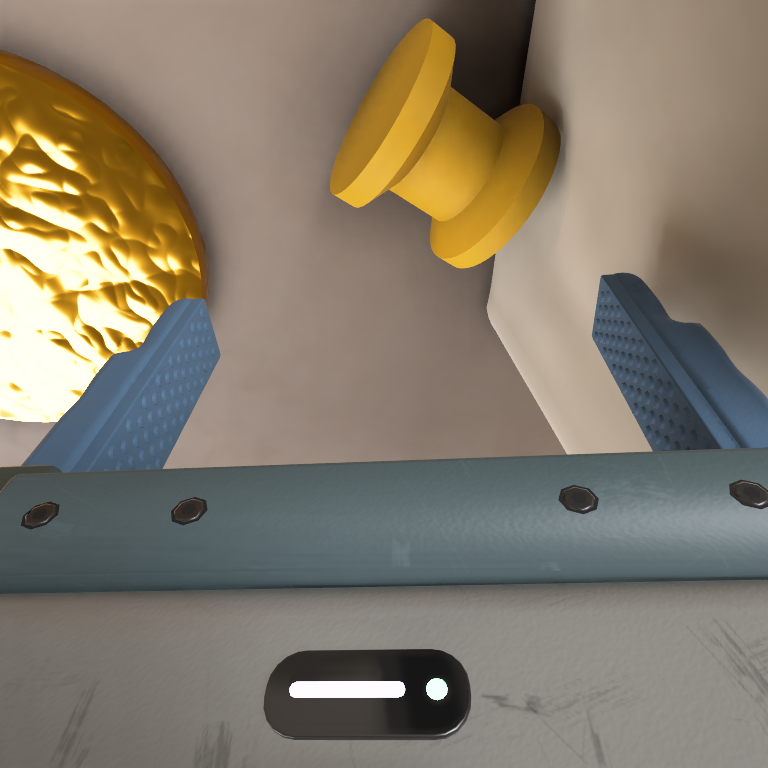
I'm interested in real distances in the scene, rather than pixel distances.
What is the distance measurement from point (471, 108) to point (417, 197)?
0.037m

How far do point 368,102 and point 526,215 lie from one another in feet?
0.271

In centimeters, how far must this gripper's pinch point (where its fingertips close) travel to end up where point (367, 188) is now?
6.6

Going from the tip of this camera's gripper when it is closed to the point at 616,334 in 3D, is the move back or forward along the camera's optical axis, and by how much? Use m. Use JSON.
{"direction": "back", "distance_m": 0.020}

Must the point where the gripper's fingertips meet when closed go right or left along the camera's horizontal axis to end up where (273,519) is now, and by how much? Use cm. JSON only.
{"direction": "left", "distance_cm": 1.9}

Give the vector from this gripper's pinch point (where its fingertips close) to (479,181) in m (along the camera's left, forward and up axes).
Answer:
(-0.032, 0.050, 0.058)

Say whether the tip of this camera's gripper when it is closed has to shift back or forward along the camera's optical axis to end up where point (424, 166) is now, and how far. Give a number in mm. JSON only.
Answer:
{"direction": "forward", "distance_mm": 45}

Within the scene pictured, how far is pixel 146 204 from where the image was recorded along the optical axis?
0.796 feet

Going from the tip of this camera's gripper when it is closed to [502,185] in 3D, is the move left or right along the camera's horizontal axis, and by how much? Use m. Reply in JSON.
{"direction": "right", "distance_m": 0.040}

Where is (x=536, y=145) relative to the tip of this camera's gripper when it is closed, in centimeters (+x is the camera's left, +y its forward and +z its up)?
(-5.2, 4.3, 6.9)

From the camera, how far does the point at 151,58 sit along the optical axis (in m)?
0.223

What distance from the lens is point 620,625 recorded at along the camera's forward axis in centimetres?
5.5

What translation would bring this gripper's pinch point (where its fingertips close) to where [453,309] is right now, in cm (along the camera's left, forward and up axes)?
(-3.4, 14.9, 2.2)

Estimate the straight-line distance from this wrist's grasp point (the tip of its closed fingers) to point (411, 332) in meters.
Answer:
0.155

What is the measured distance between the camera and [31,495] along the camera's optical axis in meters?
0.079

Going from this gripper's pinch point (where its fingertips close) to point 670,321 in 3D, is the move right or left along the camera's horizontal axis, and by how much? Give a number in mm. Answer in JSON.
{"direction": "right", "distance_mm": 61}

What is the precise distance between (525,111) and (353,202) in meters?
0.078

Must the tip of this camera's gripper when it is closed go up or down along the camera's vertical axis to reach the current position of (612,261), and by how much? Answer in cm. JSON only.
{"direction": "up", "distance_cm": 2.1}

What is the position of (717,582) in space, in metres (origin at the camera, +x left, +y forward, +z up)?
(-0.036, 0.060, -0.021)

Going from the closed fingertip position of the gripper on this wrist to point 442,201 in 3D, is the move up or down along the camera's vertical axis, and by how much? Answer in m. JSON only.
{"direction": "up", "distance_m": 0.052}
